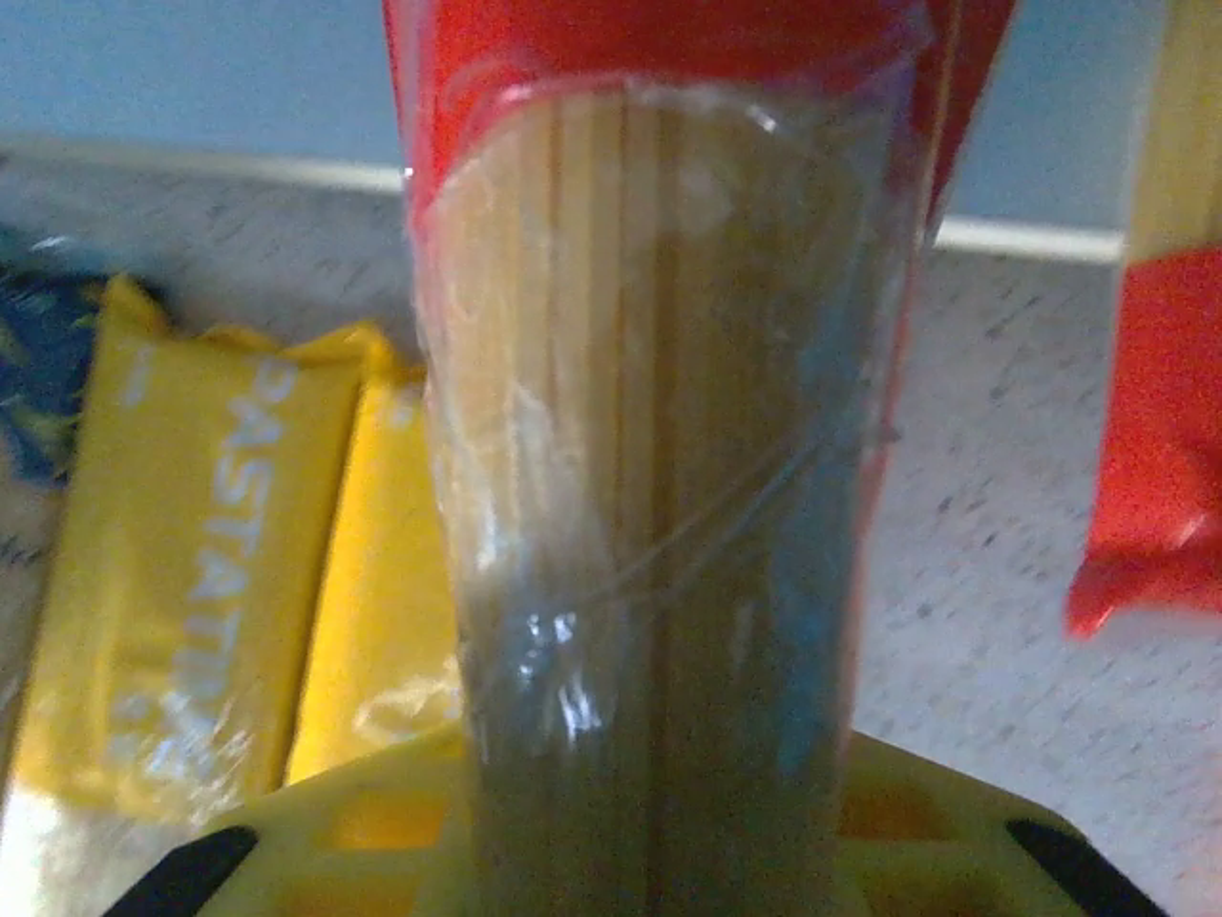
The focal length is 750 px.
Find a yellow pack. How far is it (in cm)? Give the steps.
Pixel: (214, 440)
Endpoints: (152, 819), (246, 333)
Apparent size = sqrt((246 - 152)^2 + (819 - 333)^2) = 495 px
Real size: about 14.7 cm
Distance from the camera = focal length * real size / apparent size = 750 * 14.7 / 495 = 22.3 cm
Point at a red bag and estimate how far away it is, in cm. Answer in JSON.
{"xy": [1156, 526], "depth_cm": 12.4}
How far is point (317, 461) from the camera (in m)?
0.219
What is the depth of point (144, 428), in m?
0.219
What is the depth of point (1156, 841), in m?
0.212
